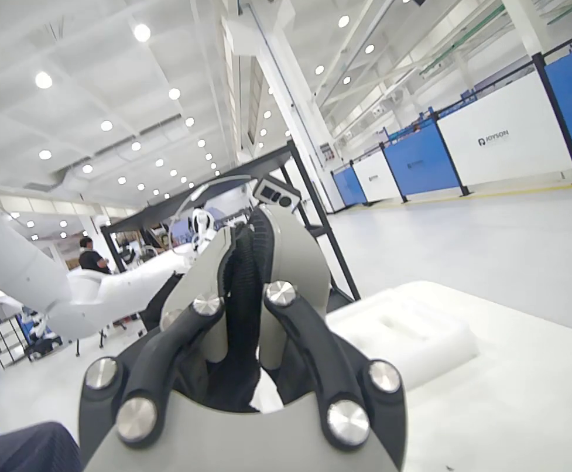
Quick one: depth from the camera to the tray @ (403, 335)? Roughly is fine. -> around 0.4 metres
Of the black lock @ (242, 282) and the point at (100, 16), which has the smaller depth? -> the black lock @ (242, 282)
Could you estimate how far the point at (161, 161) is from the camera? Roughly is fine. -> around 5.7 metres
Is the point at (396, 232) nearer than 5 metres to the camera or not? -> yep
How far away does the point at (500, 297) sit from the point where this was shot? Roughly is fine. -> around 1.5 metres
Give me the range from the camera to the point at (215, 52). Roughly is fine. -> around 3.9 metres
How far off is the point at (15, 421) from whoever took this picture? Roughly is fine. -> around 2.0 metres
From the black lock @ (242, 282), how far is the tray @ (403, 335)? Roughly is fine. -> around 0.4 metres
